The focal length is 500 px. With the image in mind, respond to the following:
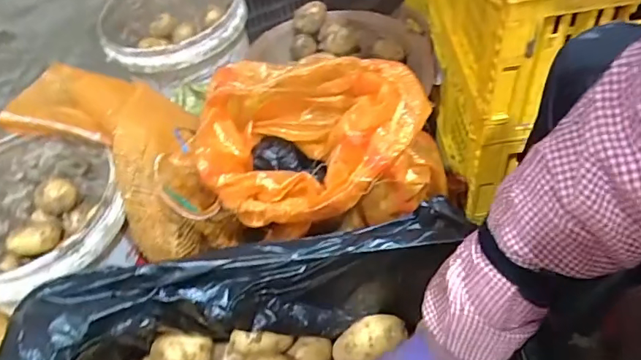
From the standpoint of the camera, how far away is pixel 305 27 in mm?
1063

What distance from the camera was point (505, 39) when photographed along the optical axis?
549 millimetres

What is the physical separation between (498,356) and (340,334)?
0.842 ft

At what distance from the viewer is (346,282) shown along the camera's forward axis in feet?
1.847

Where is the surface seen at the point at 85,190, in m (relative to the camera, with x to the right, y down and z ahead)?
(-0.388, 0.018, 0.848)

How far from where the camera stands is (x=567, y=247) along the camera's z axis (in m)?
0.324

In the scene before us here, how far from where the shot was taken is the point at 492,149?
0.686 m

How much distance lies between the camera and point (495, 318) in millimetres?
392

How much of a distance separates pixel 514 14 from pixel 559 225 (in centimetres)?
29.4

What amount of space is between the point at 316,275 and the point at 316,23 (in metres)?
0.672

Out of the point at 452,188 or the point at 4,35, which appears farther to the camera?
the point at 4,35

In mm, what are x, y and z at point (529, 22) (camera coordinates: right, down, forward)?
(223, -168, 533)

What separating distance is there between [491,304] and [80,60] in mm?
1263

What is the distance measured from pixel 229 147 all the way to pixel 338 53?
51.1 cm

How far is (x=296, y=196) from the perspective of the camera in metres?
0.581

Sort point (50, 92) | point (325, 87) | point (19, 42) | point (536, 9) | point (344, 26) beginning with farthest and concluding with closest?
point (19, 42), point (344, 26), point (50, 92), point (325, 87), point (536, 9)

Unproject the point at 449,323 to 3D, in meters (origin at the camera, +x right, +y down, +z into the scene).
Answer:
(0.109, 0.121, 0.411)

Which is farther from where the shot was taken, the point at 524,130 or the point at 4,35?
the point at 4,35

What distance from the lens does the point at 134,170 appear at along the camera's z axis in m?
0.666

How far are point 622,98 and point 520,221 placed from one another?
103 mm

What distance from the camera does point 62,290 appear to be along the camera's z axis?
539mm

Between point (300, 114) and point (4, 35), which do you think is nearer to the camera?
point (300, 114)

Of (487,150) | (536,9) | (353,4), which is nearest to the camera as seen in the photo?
(536,9)
